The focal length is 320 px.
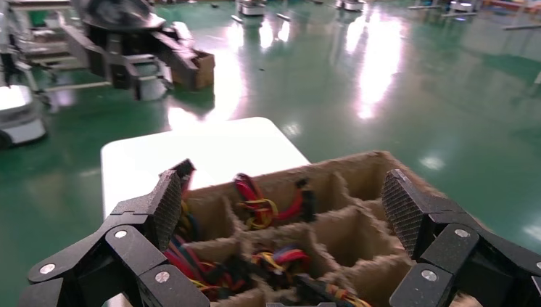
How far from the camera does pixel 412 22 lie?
18.622 ft

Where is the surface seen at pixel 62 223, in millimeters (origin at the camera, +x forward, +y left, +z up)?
(1618, 1104, -370)

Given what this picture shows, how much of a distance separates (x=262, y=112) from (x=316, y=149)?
66.3cm

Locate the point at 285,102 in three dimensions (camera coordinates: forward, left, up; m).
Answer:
(2.919, -0.133, 0.463)

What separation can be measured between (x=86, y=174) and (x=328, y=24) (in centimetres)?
458.3

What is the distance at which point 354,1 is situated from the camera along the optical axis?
20.788 ft

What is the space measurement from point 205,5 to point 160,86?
3.891m

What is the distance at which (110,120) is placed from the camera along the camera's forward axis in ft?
8.169

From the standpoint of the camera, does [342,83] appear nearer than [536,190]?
No

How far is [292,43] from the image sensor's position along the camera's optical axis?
4.407 meters

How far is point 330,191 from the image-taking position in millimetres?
518

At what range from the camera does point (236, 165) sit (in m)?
0.925

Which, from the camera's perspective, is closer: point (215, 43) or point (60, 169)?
point (60, 169)

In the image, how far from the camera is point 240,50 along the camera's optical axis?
4.049 m

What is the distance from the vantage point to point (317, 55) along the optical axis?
403.5cm

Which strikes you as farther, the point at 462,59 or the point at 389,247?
the point at 462,59

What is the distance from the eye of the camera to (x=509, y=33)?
5422mm

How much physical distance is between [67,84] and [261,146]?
284.1cm

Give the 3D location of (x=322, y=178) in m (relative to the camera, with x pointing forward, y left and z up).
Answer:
(0.507, -0.082, -0.041)

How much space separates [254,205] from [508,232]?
1.946 m

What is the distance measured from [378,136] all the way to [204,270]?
7.767ft

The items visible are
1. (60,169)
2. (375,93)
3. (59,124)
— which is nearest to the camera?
(60,169)

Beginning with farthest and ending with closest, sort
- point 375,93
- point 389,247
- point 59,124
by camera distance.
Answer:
point 375,93
point 59,124
point 389,247
